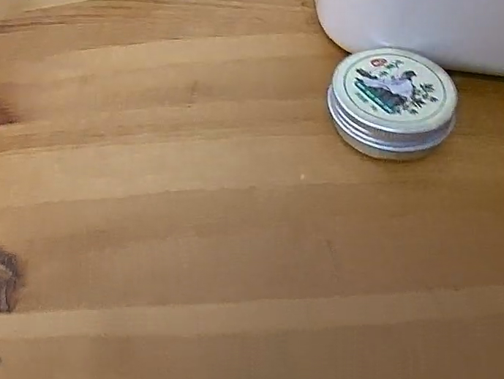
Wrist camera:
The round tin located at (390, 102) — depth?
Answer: Depth: 20.8 centimetres.
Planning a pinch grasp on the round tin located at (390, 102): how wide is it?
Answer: About 5.1 centimetres across.
